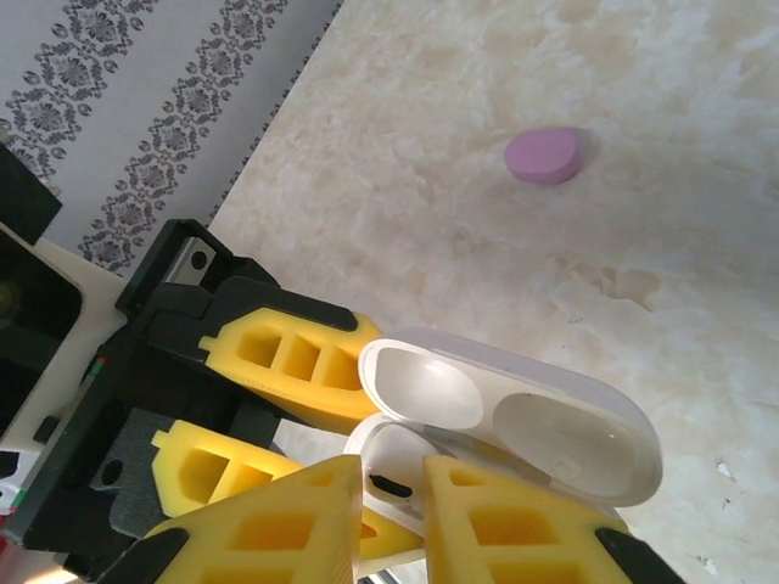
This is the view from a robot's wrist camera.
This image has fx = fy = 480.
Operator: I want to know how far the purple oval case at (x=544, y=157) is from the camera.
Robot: 38.2 centimetres.
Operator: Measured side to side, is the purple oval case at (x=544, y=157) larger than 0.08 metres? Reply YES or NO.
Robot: NO.
